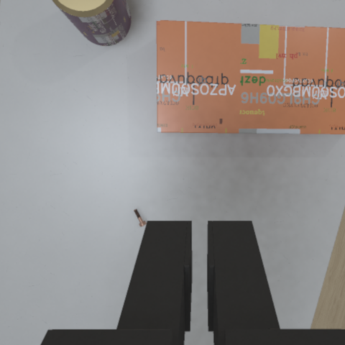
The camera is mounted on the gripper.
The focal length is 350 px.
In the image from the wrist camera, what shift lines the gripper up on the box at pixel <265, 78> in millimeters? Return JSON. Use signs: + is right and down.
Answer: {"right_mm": 73, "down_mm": -9}
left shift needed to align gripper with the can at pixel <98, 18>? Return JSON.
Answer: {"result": true}
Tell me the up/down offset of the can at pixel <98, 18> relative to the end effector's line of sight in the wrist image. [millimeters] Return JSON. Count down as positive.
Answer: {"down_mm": -69}
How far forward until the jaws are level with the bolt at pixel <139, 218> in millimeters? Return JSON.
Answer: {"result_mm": 317}
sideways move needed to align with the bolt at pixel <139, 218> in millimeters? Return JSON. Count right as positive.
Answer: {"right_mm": -82}
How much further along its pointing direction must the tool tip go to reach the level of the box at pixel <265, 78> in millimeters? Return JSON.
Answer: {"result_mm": 317}
